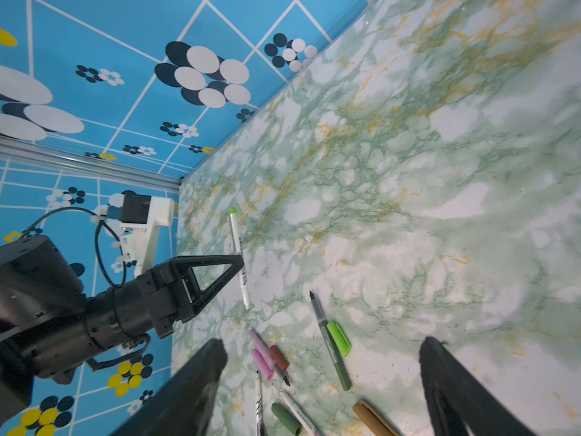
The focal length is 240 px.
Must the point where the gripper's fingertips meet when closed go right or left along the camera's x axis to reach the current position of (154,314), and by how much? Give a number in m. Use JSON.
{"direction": "left", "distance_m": 0.145}

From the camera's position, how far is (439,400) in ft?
0.246

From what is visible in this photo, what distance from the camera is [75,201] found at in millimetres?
742

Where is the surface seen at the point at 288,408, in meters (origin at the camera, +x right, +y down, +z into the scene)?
(0.000, 0.266, 0.371)

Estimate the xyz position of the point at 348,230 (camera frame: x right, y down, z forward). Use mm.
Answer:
(81, 16, 324)

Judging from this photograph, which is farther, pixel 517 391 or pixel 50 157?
pixel 50 157

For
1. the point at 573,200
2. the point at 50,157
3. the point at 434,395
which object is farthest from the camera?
the point at 50,157

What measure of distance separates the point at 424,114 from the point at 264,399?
463 mm

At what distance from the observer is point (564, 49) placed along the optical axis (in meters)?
0.178

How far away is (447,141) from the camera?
0.791ft

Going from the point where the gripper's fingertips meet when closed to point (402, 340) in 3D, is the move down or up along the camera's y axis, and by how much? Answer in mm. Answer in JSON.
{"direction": "down", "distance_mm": 77}

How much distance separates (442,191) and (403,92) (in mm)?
131

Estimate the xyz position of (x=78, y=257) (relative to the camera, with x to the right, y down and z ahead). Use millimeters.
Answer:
(-552, 96, 720)

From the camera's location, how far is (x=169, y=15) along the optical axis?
0.401 metres

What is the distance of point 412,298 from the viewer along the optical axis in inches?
9.90

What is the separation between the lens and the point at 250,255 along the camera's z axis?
495 millimetres

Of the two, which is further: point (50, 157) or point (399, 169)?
point (50, 157)

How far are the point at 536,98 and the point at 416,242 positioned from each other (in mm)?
163

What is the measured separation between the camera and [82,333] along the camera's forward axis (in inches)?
10.58

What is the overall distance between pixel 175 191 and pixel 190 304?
0.704 metres

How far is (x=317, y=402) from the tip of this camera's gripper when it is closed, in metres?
0.303

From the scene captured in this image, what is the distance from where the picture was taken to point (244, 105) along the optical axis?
1.887 feet

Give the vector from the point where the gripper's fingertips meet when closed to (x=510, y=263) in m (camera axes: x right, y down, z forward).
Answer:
(0.181, -0.010, 0.097)

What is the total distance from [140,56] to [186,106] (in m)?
0.123

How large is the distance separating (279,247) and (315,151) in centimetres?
16.6

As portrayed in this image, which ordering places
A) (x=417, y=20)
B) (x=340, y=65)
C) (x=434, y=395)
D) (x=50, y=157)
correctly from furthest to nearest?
1. (x=50, y=157)
2. (x=340, y=65)
3. (x=417, y=20)
4. (x=434, y=395)

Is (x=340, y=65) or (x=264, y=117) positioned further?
(x=264, y=117)
